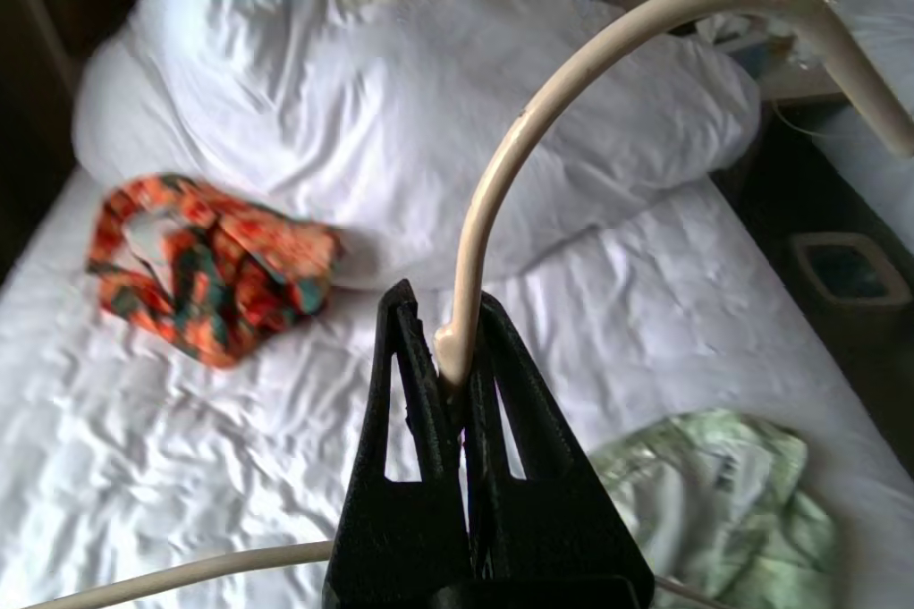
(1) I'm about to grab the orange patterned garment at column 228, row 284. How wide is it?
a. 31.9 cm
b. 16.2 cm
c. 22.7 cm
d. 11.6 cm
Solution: c
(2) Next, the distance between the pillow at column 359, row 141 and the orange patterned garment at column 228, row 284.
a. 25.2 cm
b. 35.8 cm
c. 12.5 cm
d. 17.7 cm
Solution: a
